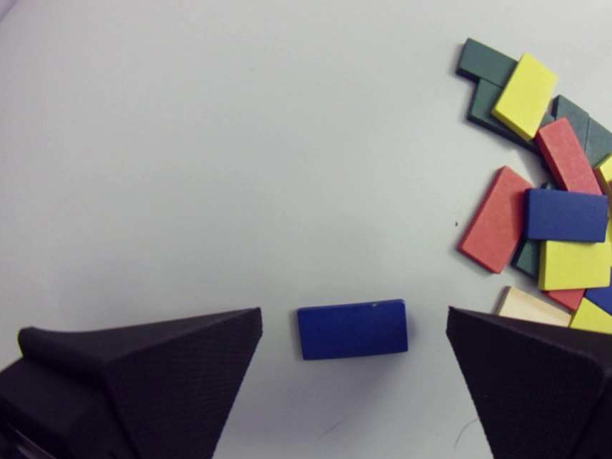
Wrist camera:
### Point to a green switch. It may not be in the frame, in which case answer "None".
None

### Figure out the length of the single blue brick at 352,329. It may not be in the frame, in which case answer "None".
4.2 cm

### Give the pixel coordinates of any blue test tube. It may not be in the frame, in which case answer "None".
None

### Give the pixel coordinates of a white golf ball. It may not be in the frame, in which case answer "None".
None

